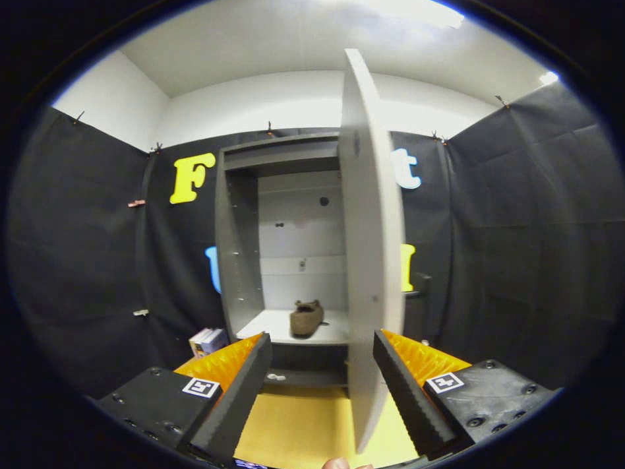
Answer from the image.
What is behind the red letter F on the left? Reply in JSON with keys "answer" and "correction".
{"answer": "a black curtain or cloth", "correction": "the letter F is yellow, not red"}
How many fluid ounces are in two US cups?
Two US cups hold 16 US fluid ounces.
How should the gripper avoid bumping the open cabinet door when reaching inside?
Approach from the left, through the opening.
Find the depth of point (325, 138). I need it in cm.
Close to 55.6cm.
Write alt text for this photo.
A two-fingered gripper faces an open grey cabinet in a space lined with black cloth and colourful letters.
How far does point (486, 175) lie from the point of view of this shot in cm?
Its depth is about 78.2cm.
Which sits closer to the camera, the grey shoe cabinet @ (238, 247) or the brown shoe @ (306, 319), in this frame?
Looks like the brown shoe.
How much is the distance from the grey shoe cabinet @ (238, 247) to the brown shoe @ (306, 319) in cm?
That's roughly 32.3cm.
